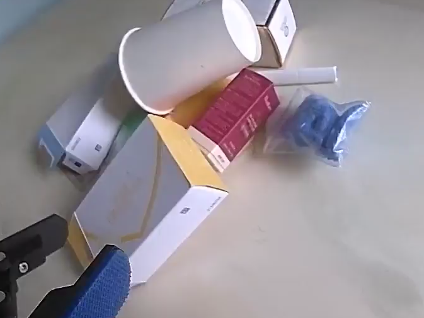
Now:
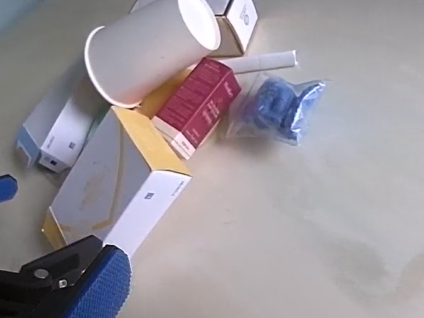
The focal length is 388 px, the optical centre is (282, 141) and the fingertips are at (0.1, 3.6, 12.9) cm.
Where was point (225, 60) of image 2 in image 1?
[264, 71]
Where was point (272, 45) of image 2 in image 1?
[310, 58]
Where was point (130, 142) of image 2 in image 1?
[168, 155]
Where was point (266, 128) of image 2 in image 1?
[306, 146]
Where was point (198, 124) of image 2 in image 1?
[236, 137]
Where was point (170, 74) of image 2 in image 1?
[207, 83]
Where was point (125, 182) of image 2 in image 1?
[160, 196]
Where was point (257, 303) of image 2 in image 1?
out of view
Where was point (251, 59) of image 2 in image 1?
[289, 72]
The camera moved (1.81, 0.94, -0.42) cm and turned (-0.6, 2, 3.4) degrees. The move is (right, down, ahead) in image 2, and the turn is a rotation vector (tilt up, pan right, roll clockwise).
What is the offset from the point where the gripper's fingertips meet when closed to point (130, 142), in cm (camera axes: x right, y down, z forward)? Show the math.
Match in image 1: (168, 155)
Lens distortion: too large to triangulate
Depth by eye ≈ 22.5 cm
Right of the camera ≈ -9.3 cm
Down from the camera ≈ 0.1 cm
Offset = (right, down, depth) - fingertips = (-9.3, 0.1, 22.5) - (0.1, 3.6, 12.9) = (-9.4, -3.5, 9.6) cm
Would the fingertips close on that exact spot? no
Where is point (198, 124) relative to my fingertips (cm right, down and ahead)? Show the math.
Match in image 1: (236, 137)
Lens distortion: small
With the camera's turn undone = (236, 137) rotated by (0.6, -2, -3.4) degrees = (222, 136)
Shift in x = 222 - 198 = 24 px
Pixels from centre = 222 - 282 = -60 px
Depth = (focal length · move right - pixels from centre · move ahead) / shift = (388 · 1.81 - (-60) · (-0.42)) / 24 = (702.28 - 25.2) / 24 = 677.08 / 24 = 28.2 cm
Right of the camera = (x - centre x) · depth / focal length = (198 - 282) · 28.2 / 388 = -6.1 cm
Down from the camera = (y - centre y) · depth / focal length = (124 - 141) · 28.2 / 388 = -1.2 cm
Offset = (right, down, depth) - fingertips = (-6.1, -1.2, 28.2) - (0.1, 3.6, 12.9) = (-6.2, -4.8, 15.3) cm
Would the fingertips close on that exact spot? no
